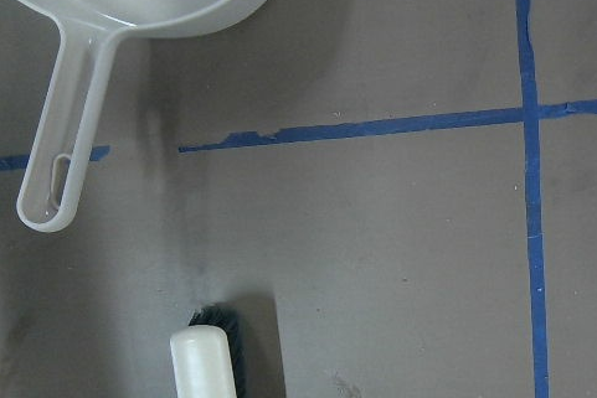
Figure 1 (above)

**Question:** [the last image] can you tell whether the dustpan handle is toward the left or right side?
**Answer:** left

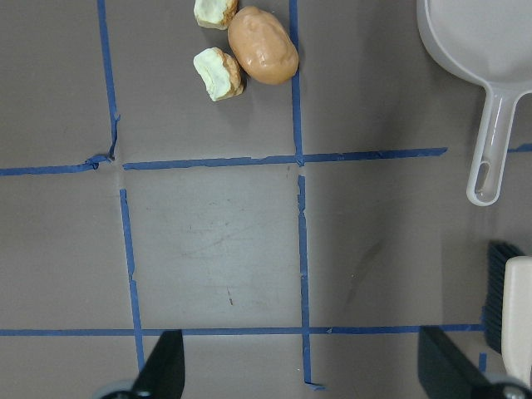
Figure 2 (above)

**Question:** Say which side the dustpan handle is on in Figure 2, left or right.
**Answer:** right

